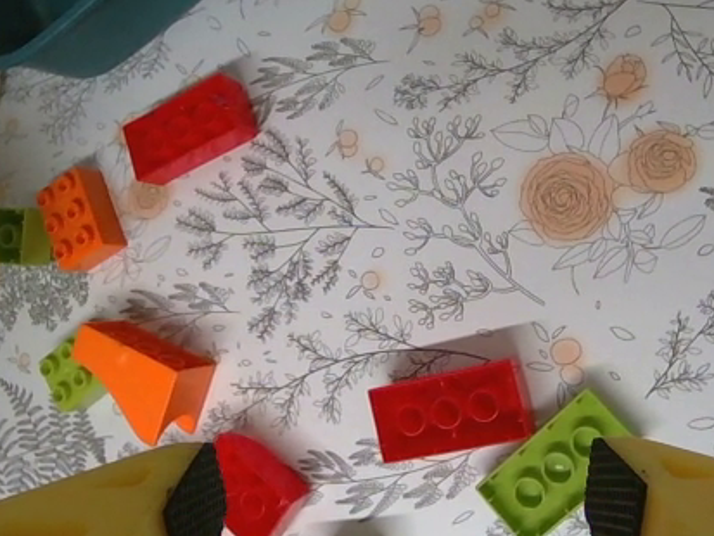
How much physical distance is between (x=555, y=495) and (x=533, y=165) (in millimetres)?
137

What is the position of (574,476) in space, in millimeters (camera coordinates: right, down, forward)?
(87, 83, 270)

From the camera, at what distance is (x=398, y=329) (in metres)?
0.313

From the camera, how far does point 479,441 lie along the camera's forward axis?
276 millimetres

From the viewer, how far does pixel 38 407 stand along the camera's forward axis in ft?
1.309

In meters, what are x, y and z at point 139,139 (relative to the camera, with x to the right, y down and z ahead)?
(-0.111, -0.066, 0.346)

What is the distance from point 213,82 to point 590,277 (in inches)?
7.84

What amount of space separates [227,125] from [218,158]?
0.032 m

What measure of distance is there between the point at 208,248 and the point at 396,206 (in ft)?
0.346

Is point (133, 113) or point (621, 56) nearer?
point (621, 56)

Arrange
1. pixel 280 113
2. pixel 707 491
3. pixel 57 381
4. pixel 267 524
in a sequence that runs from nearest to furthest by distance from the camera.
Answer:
pixel 707 491, pixel 267 524, pixel 280 113, pixel 57 381

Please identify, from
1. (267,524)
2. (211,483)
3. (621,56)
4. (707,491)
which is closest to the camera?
(707,491)

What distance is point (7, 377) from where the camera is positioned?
409 millimetres

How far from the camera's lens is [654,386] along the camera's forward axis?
269 mm

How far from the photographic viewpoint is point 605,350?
277mm

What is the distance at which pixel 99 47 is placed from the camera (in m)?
0.347

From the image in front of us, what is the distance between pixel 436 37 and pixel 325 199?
0.307 feet

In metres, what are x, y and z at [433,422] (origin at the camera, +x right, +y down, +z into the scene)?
(0.032, 0.064, 0.285)

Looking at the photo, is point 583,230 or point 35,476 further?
point 35,476

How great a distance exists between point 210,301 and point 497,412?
160 mm

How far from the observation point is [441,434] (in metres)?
0.283

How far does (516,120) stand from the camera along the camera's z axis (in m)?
0.293

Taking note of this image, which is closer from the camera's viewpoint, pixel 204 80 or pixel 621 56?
pixel 621 56
